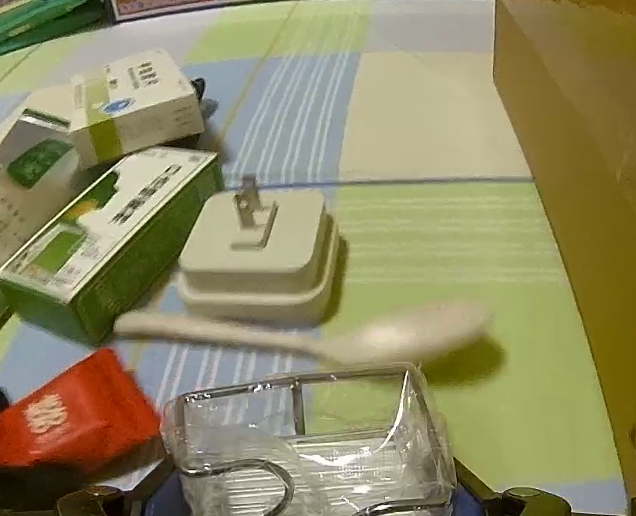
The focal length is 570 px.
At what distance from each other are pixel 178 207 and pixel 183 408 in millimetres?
151

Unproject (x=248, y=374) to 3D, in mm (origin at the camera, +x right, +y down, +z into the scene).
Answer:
(-27, 44, 217)

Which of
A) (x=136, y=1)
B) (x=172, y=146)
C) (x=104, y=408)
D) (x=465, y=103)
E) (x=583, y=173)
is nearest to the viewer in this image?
(x=104, y=408)

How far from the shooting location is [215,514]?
118 mm

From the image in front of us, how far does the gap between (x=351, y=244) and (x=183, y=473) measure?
16.4cm

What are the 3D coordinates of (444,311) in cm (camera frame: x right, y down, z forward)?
(4.6, 1.9, 20.5)

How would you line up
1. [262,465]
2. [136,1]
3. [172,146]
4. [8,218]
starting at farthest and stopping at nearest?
[136,1]
[172,146]
[8,218]
[262,465]

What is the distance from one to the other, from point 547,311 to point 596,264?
3.5 centimetres

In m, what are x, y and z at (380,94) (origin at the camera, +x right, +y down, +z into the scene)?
(0.042, -0.110, 0.376)

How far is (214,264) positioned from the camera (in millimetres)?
226

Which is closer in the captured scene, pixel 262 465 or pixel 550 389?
pixel 262 465

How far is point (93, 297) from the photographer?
22.7 cm

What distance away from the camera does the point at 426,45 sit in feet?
1.43

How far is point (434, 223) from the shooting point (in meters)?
0.27

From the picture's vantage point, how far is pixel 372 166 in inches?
12.32

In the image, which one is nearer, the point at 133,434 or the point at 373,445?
the point at 373,445

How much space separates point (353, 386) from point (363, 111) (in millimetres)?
253

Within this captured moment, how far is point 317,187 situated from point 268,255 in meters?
0.09

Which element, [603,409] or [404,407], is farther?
[603,409]

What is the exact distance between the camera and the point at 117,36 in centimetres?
53.4

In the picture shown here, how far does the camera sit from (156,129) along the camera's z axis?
300mm

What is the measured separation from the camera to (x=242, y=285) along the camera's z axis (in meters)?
0.23

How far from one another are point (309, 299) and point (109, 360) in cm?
8.0
